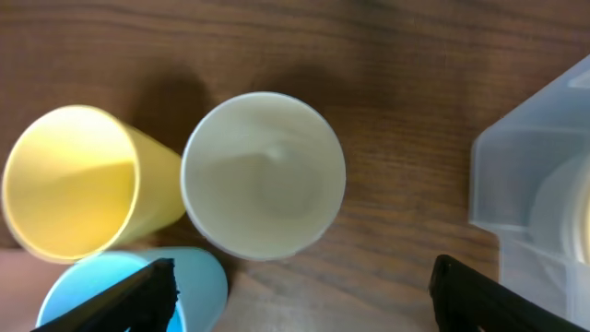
side-to-side offset of the light blue cup located at x=201, y=282 from fingertips
Don't use digits.
left by five centimetres

What's the approach distance from the fingertips to the yellow cup located at x=74, y=180? Don't use digits.
nine centimetres

How far do the arm's fingertips sit from the white cup located at x=263, y=175? Don't use digits.
thirteen centimetres

